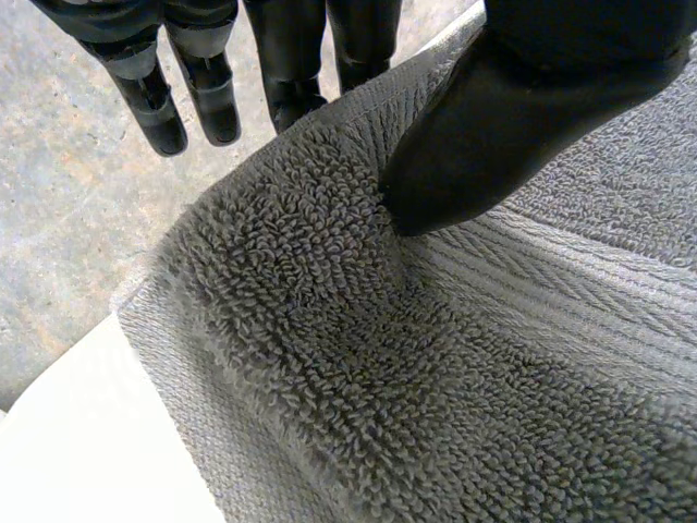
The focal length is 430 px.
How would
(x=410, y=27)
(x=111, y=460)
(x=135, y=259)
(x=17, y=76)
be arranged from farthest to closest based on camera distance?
(x=410, y=27) > (x=135, y=259) > (x=17, y=76) > (x=111, y=460)

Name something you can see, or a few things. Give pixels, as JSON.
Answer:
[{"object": "towel", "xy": [437, 369]}]

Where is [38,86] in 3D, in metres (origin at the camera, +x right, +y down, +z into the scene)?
(-0.339, -0.195, 0.462)

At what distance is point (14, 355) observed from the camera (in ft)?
1.646

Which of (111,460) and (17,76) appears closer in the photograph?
(111,460)

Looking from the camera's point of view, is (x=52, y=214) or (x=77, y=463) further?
(x=52, y=214)

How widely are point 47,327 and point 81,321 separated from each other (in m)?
0.035

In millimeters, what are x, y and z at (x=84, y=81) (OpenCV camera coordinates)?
(-301, -209, 481)

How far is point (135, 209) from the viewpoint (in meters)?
0.534

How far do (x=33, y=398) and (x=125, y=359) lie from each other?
156 millimetres

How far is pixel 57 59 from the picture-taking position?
465 millimetres

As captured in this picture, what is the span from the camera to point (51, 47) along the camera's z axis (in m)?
0.461

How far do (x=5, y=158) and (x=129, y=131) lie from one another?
128 mm

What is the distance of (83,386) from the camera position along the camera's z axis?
41.9cm

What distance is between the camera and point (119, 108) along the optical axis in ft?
1.652

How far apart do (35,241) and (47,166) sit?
3.44 inches

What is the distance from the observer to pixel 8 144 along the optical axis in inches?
18.09

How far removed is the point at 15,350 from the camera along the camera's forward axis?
50.1 centimetres
